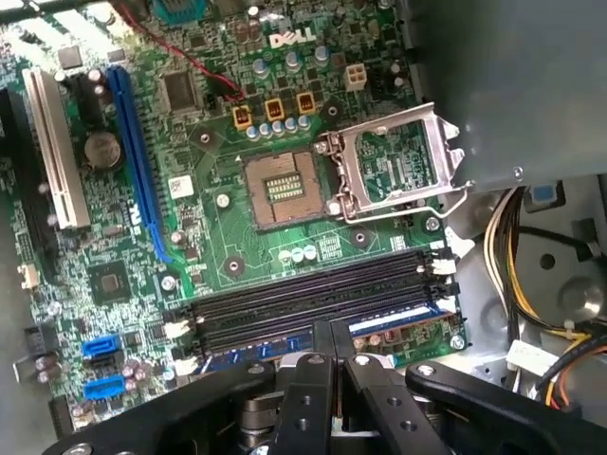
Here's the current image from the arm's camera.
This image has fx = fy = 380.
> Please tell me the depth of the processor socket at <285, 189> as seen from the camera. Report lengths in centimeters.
21.7 cm
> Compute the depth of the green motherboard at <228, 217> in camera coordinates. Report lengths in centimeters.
21.6 cm
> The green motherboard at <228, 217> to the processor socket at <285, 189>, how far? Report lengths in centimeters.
3.7 cm
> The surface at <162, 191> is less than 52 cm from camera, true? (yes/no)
yes
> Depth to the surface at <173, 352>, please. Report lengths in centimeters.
20.0 cm
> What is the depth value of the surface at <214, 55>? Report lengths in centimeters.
21.3 cm
